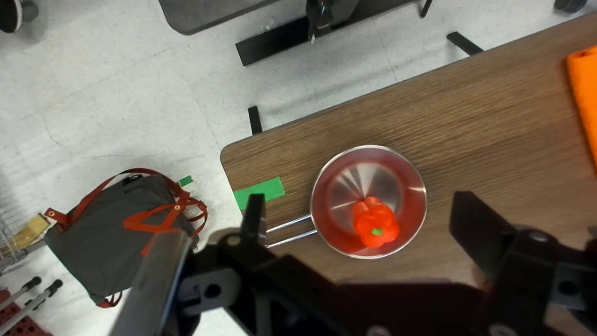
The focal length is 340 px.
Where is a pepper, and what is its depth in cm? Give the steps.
Position in the image: (375, 221)
Opposite edges: (363, 199), (384, 244)
Apparent size = √((384 - 363)² + (244 - 199)²) = 50 px
Physical size ≈ 6.0 cm
Distance = focal length × physical size / apparent size = 340 × 6.0 / 50 = 40.8 cm
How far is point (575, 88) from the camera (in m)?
0.411
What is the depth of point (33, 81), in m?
1.093
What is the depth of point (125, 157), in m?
1.143
